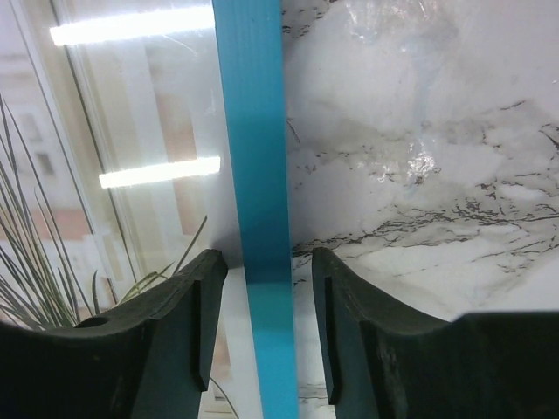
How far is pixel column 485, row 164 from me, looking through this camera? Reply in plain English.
I'd estimate 137 mm.
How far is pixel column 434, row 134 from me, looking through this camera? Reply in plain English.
I'd estimate 133 mm.
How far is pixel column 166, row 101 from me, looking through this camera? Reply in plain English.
I'd estimate 130 mm.
